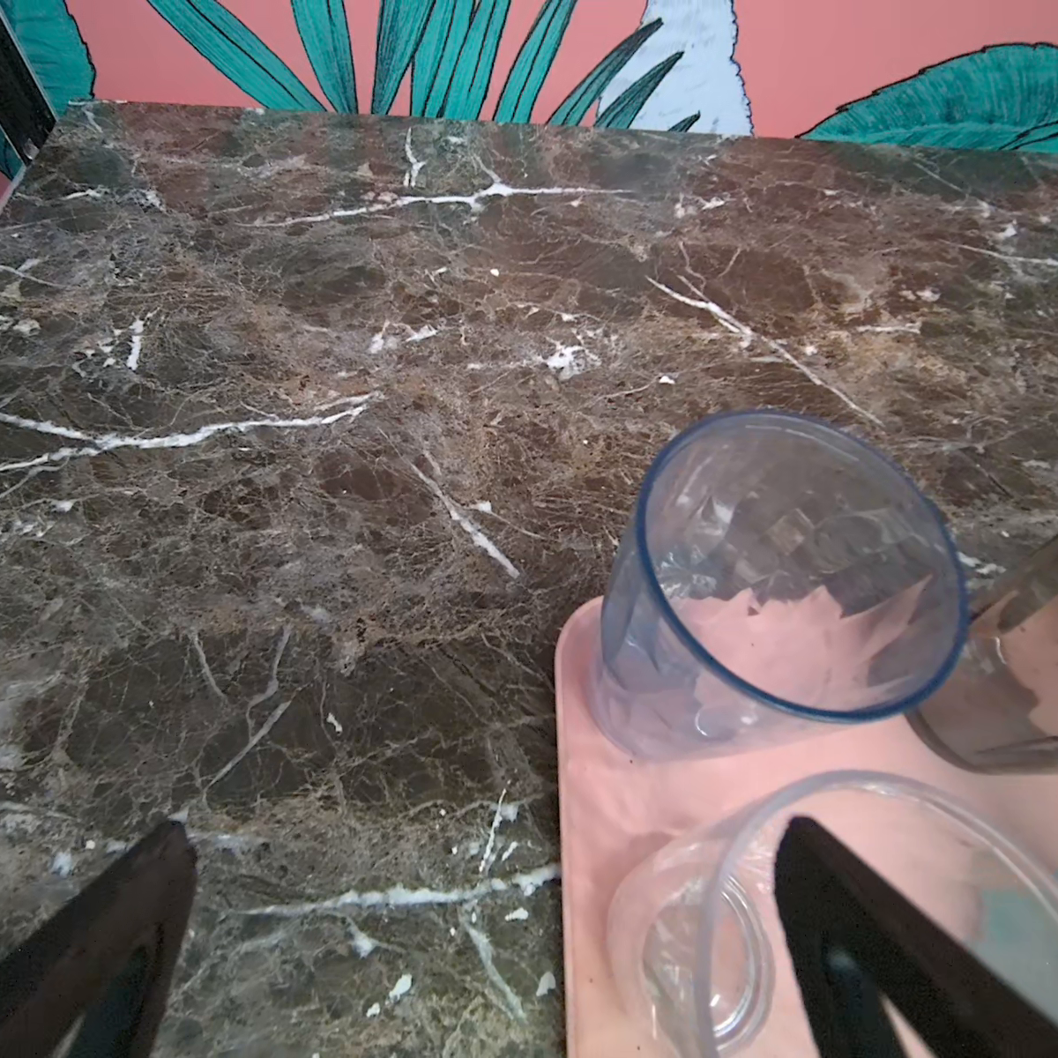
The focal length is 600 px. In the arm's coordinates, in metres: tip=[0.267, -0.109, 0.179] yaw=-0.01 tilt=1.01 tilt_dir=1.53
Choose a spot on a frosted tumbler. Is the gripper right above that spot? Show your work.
Frosted tumbler: pixel (698, 949)
Spot straight below the gripper: (450, 880)
Gap right in the picture ≈ 0.044 m
Gap up in the picture ≈ -0.014 m
Picture right, in the arm's axes = (cos(yaw), sin(yaw)) = (cos(-0.01), sin(-0.01)) = (1.000, -0.010)
Picture up, in the arm's axes = (-sin(yaw), cos(yaw)) = (0.010, 1.000)
Move = gap right × picture right + gap up × picture up = 0.044 × (1.000, -0.010) + (-0.014) × (0.010, 1.000) = (0.044, -0.014) m
New position = tip + move = (0.267, -0.109) + (0.044, -0.014) = (0.311, -0.123) m
Length of the move = √(0.044² + (-0.014)²) = 0.046 m
Lined up (within 0.02 m)? 0.046 ≥ 0.02, so no
